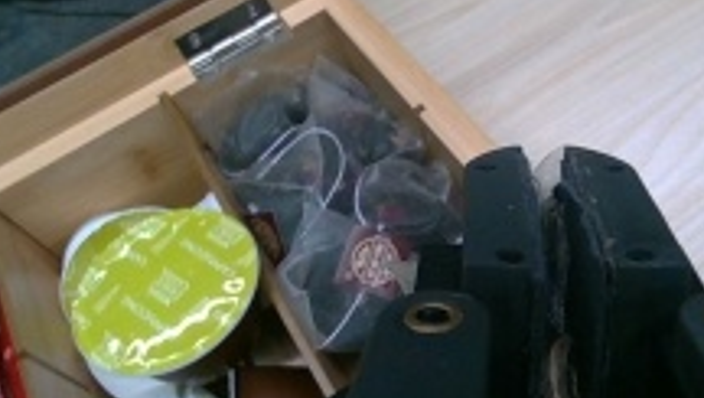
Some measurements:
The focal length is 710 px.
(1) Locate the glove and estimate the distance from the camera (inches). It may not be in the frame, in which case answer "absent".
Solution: absent
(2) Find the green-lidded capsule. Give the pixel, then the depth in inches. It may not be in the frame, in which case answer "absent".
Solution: x=158, y=288, 8.4 inches
